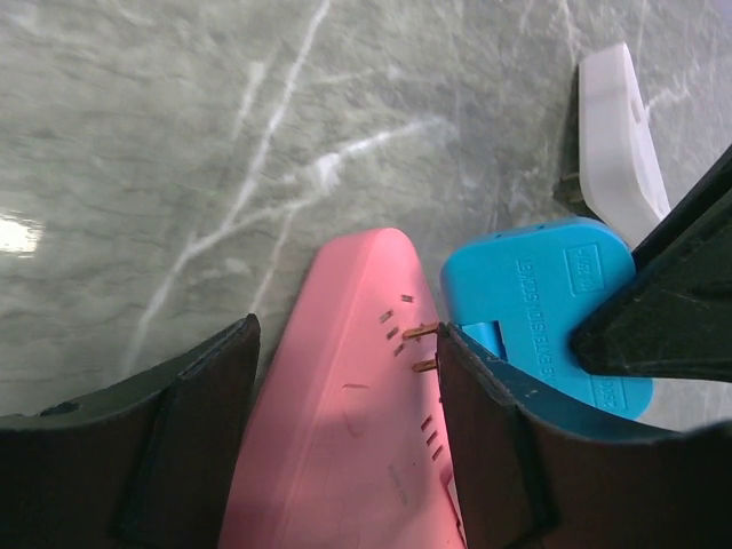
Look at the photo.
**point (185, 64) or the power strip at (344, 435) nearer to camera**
The power strip at (344, 435) is closest.

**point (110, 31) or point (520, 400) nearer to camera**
Point (520, 400) is closest.

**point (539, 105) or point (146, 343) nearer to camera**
Point (146, 343) is closest.

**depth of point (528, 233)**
About 130 millimetres.

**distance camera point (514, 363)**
Approximately 139 millimetres.

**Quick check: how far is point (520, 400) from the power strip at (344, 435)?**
Roughly 62 millimetres in a straight line.

